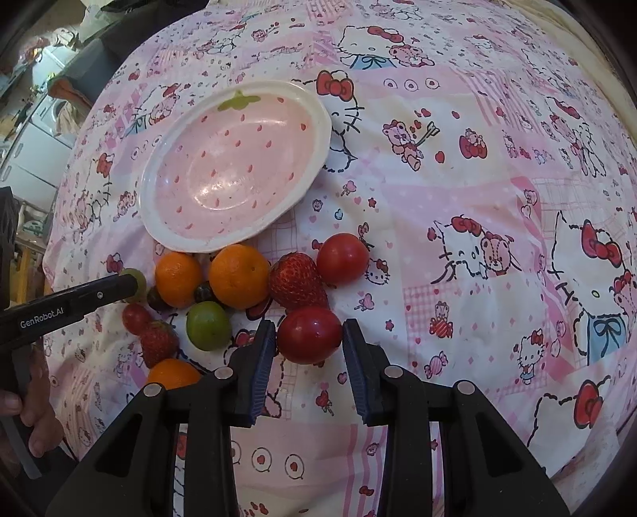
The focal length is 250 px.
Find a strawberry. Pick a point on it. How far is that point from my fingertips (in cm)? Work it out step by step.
Where the fingertips would meet: pixel (310, 332), depth ≈ 12.9 cm
Strawberry: pixel (295, 280), depth ≈ 14.5 cm
Forward = object depth - fingertip depth = 14.5 - 12.9 = 1.6 cm
Right of the fingertips ≈ -0.9 cm
Down from the fingertips ≈ -2.7 cm
Total distance = √(forward² + right² + down²) = √(1.6² + (-0.9)² + (-2.7)²) = 3.3 cm
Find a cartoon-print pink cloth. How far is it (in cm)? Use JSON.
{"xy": [481, 169], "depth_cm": 15.0}
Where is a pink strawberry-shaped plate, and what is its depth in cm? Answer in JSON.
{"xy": [239, 158], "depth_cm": 21.6}
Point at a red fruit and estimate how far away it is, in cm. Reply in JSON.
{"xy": [135, 318], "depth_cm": 17.0}
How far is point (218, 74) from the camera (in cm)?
24.9
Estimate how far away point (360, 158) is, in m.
0.18
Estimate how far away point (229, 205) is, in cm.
20.5
